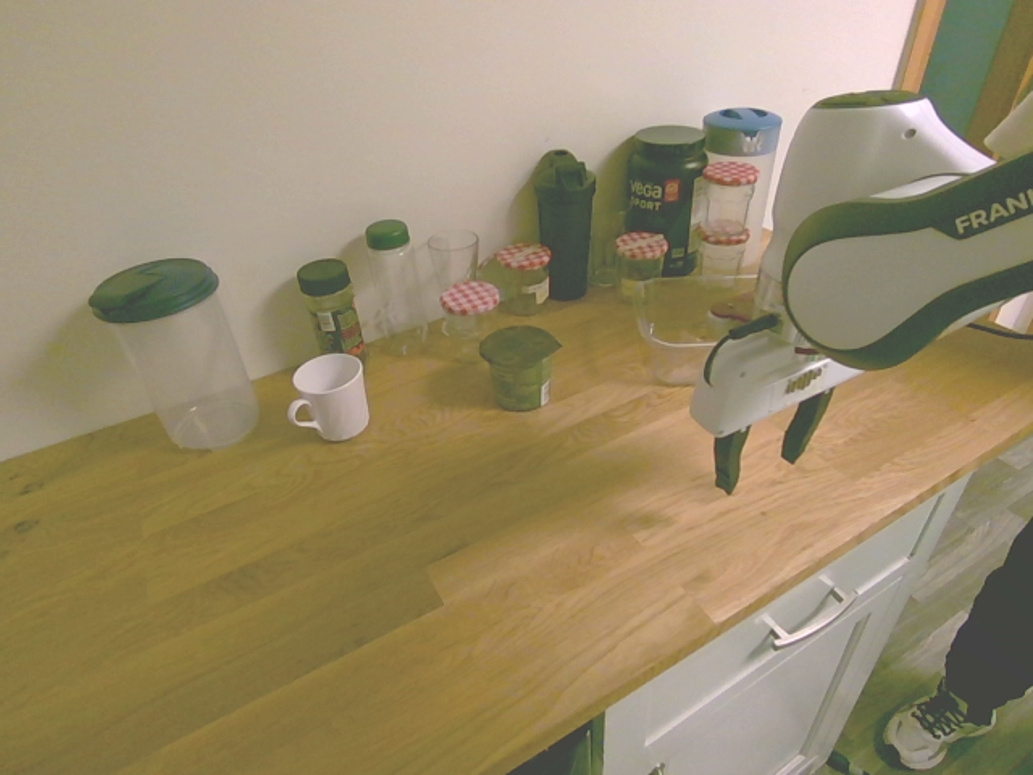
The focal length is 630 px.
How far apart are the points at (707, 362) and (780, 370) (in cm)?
7.5
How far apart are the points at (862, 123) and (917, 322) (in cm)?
15.4
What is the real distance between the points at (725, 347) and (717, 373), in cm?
2.3
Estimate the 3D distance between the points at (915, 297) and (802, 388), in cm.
23.1
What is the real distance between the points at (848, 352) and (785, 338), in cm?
13.3
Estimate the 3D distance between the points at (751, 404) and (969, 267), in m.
0.229
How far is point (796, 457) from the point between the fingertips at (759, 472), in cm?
4.2
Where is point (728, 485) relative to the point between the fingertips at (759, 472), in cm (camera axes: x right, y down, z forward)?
-4.0, 0.9, -2.7
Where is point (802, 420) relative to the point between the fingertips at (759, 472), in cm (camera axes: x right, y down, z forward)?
3.6, -5.3, -1.6
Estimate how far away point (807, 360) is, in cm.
53.9
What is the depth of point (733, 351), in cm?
49.9
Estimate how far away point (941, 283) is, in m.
0.321
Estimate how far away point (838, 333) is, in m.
0.366
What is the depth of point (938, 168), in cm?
39.6
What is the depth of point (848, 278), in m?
0.349
